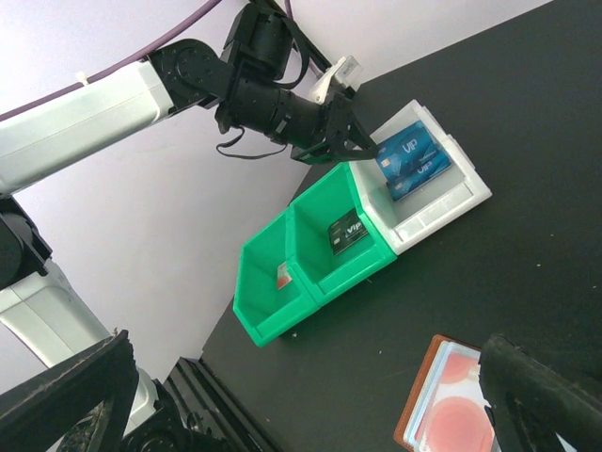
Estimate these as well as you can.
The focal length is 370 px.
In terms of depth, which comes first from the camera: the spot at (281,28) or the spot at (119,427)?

The spot at (119,427).

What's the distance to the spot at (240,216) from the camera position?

About 80.9 cm.

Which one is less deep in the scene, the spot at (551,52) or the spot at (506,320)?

The spot at (506,320).

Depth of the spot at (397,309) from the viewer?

About 41.7 cm.

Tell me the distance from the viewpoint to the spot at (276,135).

About 42.9 cm.

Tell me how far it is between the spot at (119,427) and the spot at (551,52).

About 59.9 cm.

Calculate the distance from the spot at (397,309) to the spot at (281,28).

About 33.7 cm.

